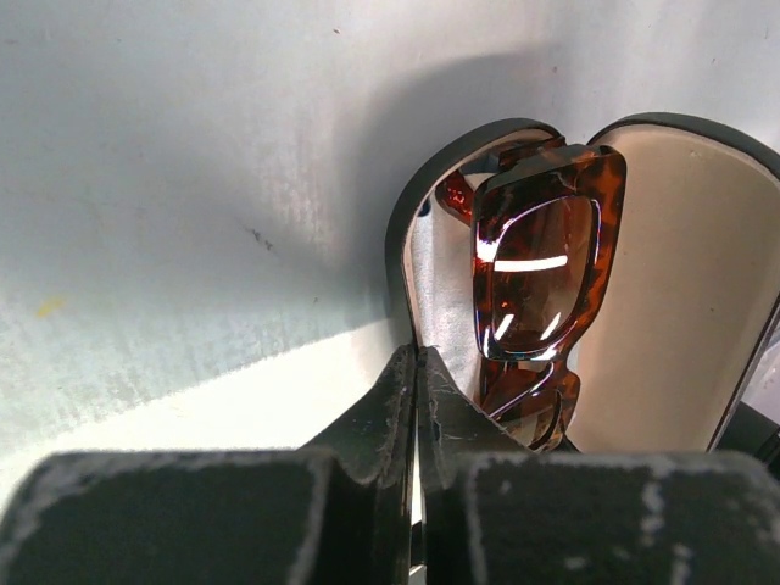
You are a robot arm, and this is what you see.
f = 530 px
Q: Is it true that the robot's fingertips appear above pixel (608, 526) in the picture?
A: yes
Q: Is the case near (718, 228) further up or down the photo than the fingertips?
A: up
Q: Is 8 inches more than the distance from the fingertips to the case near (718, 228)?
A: yes
